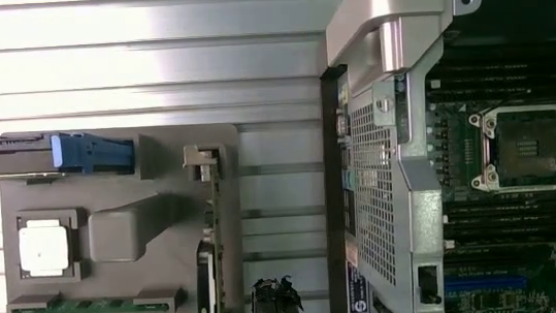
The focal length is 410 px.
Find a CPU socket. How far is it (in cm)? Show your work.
Pixel: (528, 141)
Endpoints: (524, 107), (527, 190)
Span in pixels = √((527 − 524)² + (190 − 107)²) = 83 px
Physical span ≈ 7.4 cm
Depth = focal length × physical span ÷ span in pixels = 410 × 7.4 ÷ 83 = 36.6 cm
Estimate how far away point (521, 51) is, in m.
0.351
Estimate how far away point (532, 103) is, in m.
0.353
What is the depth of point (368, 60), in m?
0.311
